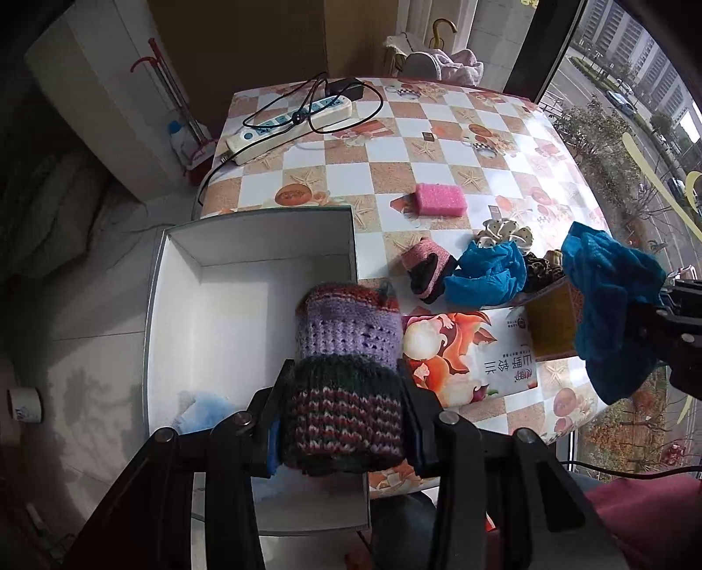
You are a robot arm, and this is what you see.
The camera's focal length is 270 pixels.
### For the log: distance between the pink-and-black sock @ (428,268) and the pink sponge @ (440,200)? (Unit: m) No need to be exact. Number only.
0.12

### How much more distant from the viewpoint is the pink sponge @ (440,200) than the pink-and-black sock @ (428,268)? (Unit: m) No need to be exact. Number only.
0.05

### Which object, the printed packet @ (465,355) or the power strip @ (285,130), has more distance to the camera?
power strip

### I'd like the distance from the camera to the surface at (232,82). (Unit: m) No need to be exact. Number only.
0.71

